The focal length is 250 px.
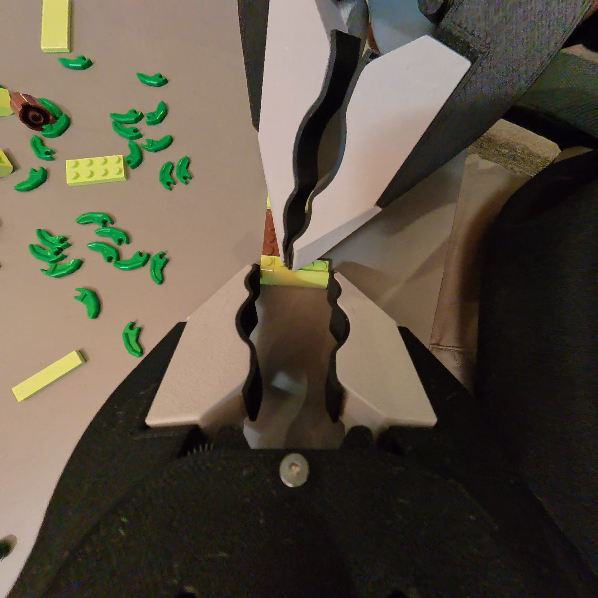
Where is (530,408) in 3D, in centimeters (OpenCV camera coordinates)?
(11.7, 5.5, 12.7)

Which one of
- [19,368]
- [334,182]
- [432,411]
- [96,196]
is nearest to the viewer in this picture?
[432,411]

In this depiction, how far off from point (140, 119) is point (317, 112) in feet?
0.481

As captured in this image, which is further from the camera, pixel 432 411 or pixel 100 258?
pixel 100 258

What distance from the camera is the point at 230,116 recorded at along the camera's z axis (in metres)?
0.174

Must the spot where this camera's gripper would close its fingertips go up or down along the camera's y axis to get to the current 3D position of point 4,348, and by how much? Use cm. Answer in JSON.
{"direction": "down", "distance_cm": 4.0}

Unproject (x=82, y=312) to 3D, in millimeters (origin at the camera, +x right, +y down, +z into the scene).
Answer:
(-119, 7, 138)

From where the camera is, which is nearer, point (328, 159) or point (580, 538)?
point (580, 538)

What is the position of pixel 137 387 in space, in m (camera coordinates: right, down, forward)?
(-0.045, 0.025, 0.071)

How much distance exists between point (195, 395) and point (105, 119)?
7.81 inches

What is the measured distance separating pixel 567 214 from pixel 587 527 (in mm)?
150

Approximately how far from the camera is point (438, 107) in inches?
2.67

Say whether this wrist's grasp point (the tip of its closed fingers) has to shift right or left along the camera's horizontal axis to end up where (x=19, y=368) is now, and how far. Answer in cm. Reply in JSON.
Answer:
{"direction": "left", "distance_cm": 14.4}

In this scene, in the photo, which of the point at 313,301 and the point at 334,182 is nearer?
the point at 334,182

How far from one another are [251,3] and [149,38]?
0.169 metres

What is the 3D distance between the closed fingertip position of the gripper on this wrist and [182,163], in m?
0.104

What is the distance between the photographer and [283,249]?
0.128 metres

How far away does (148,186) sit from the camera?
15.7cm

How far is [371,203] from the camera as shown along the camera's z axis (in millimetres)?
90

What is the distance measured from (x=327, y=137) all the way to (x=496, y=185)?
0.435 ft

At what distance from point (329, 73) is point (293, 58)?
0.045ft

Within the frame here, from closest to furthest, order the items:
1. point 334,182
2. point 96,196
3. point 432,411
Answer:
point 432,411 → point 334,182 → point 96,196

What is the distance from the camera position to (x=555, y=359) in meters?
0.125

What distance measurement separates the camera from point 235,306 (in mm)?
103

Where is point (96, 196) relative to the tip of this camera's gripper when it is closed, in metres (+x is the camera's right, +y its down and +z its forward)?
(-0.123, -0.048, 0.000)

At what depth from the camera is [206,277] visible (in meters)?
0.148

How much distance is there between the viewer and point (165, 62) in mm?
178
